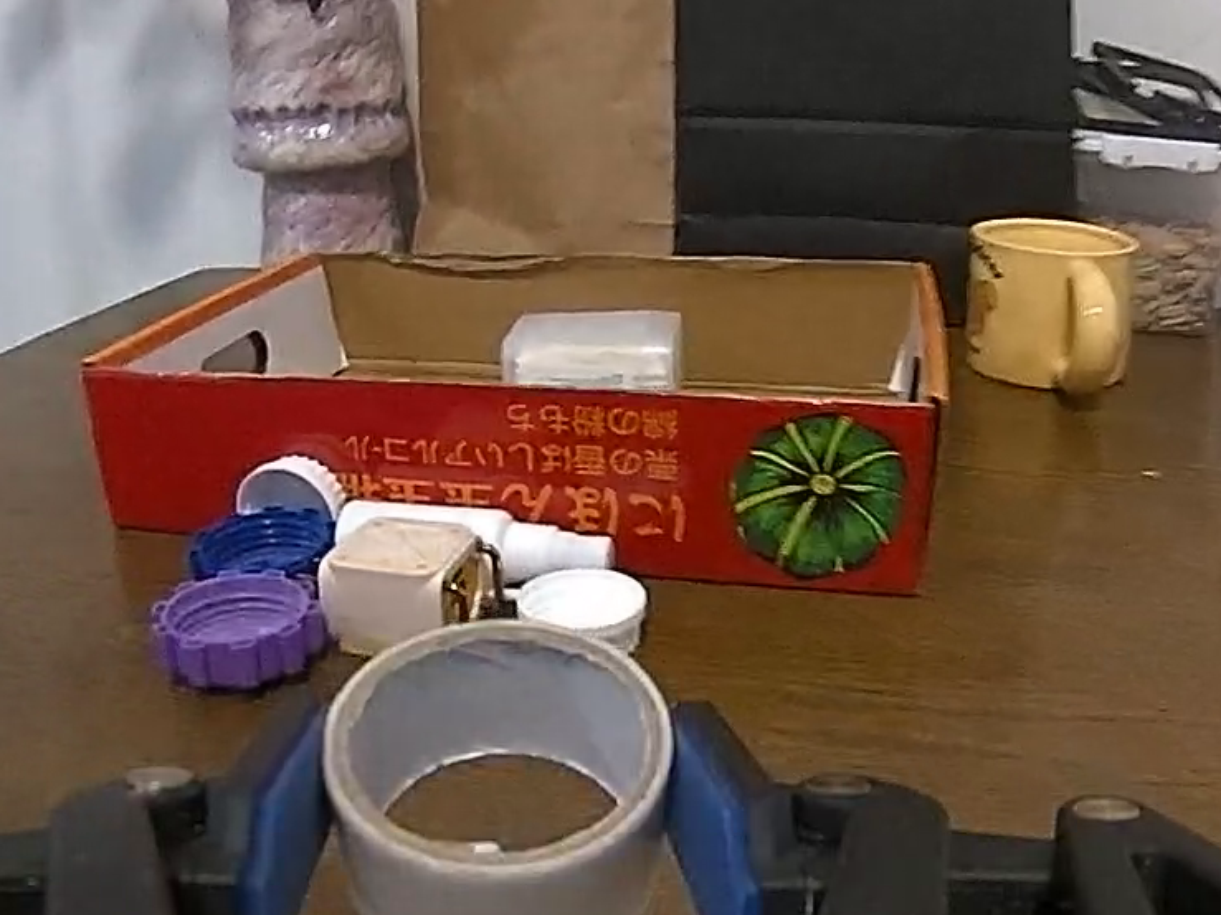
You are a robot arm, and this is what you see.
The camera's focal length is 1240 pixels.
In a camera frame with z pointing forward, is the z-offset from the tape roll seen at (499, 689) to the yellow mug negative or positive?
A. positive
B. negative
A. positive
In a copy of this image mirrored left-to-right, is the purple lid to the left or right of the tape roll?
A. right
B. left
A. right
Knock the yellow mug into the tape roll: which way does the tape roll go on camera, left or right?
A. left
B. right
A. left
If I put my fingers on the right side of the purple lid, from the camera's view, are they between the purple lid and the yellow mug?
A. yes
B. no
A. yes
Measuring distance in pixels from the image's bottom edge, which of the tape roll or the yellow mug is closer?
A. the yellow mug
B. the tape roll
B. the tape roll
